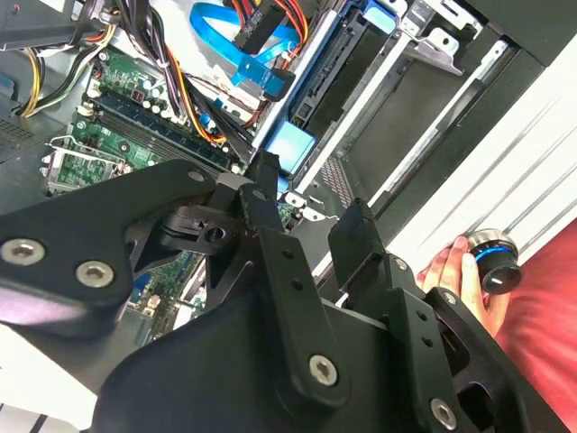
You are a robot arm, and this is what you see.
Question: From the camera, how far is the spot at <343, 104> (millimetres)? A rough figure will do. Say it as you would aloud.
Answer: two hundred seven millimetres

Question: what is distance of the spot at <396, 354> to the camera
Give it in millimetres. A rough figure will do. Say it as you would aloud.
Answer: eighty millimetres

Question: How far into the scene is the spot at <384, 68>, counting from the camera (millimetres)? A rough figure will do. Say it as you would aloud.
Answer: one hundred ninety-five millimetres

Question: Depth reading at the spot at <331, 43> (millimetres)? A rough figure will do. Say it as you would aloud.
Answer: one hundred ninety-seven millimetres

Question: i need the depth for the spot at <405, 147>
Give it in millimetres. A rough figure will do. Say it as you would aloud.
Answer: two hundred fifty-five millimetres

